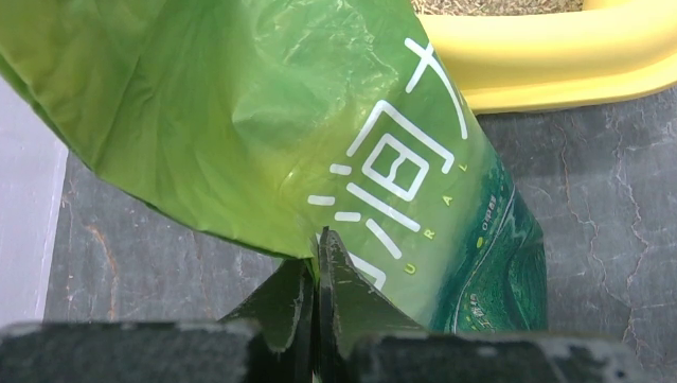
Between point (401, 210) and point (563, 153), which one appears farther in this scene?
point (563, 153)

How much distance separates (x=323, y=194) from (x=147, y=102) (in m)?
0.059

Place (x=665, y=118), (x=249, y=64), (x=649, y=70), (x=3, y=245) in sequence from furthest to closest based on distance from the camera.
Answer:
(x=3, y=245), (x=665, y=118), (x=649, y=70), (x=249, y=64)

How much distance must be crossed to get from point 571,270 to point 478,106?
132 millimetres

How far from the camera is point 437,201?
0.167m

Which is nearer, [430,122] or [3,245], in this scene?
[430,122]

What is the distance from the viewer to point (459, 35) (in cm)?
23.2

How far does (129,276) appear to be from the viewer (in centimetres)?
47.5

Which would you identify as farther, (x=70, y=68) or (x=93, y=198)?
(x=93, y=198)

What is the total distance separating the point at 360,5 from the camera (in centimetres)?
14.6

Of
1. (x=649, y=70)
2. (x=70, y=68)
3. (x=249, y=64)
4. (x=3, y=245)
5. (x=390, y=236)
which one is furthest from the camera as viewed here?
(x=3, y=245)

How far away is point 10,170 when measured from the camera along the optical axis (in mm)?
506

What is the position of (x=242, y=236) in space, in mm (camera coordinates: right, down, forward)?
(-27, 13, 129)

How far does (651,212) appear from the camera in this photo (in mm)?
288

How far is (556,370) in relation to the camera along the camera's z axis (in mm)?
33

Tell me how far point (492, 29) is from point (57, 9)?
0.645 ft

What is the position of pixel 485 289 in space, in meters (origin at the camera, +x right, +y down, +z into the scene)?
(0.063, 0.042, 0.200)

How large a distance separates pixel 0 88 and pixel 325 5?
20.45 inches

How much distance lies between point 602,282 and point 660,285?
0.031 metres

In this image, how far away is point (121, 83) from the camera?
111 mm

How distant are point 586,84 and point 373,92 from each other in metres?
0.147

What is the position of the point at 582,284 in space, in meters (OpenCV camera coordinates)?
(0.157, 0.060, 0.299)

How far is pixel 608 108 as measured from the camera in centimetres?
30.6
